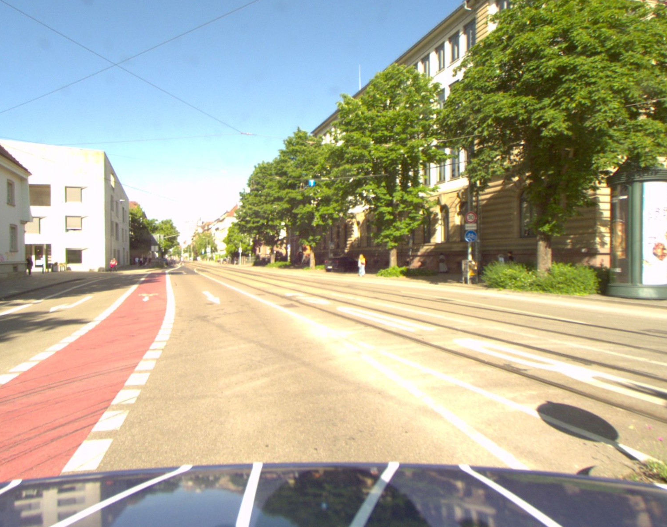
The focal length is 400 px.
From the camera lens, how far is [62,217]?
3951cm

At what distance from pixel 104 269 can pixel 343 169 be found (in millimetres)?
31313

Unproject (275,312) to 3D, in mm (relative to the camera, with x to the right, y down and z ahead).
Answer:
(-1796, 1454, 11664)

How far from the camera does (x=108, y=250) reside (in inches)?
1680

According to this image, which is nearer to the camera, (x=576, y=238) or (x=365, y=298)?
(x=365, y=298)

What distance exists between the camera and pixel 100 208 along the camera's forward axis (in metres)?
41.1

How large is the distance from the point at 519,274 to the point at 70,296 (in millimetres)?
20219

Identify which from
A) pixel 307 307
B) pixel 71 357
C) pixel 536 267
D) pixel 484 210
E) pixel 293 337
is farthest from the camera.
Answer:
pixel 484 210

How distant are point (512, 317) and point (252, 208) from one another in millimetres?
45779

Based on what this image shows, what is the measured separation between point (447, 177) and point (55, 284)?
29058 millimetres

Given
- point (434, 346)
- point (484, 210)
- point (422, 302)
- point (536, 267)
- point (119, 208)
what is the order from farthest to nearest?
point (119, 208) > point (484, 210) > point (536, 267) > point (422, 302) > point (434, 346)

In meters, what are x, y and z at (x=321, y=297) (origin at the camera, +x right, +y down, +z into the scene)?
(-0.66, 1.35, 16.21)

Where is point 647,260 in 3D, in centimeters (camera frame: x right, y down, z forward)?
(1020, -11, 1581)

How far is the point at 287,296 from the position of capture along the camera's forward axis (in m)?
16.3

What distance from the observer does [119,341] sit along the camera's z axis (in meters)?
7.76

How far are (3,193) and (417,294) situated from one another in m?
26.4

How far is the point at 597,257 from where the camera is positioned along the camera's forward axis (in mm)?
22919

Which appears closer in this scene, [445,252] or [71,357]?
[71,357]

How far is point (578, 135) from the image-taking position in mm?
16304

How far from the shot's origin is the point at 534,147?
17.8m

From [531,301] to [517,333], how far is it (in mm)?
7864

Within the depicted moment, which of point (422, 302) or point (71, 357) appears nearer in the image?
point (71, 357)

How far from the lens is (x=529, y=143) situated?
1796cm
